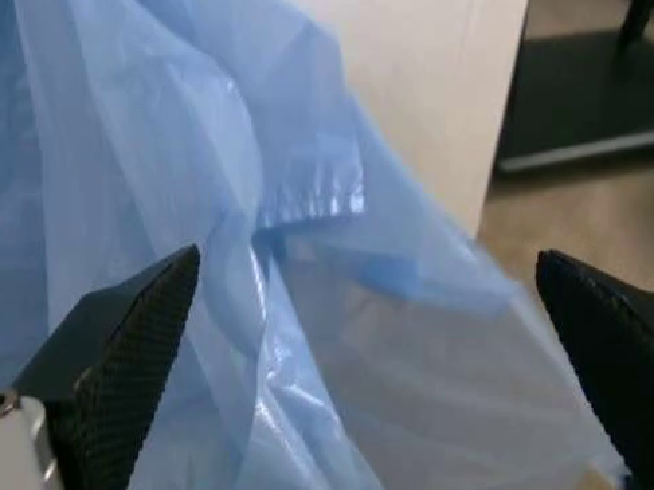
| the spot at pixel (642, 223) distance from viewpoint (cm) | 95 |
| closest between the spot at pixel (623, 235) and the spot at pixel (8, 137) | spot at pixel (8, 137) |
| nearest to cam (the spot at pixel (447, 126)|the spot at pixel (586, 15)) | spot at pixel (447, 126) |
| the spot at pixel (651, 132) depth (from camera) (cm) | 105 |
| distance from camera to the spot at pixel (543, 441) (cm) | 62 |
